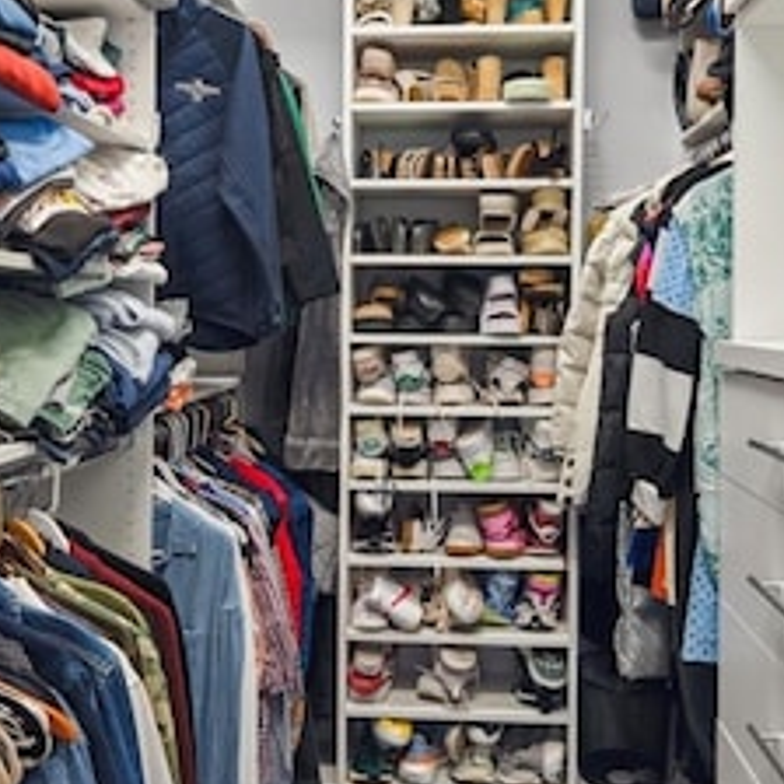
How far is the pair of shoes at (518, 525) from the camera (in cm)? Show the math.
Edge pixels: (477, 527), (562, 527)
Real span ≈ 20.6 cm
Apparent span = 562 − 477 = 85 px
Focal length ≈ 970 px
Distance = focal length × real span / apparent span = 970 × 20.6 / 85 = 235.1 cm
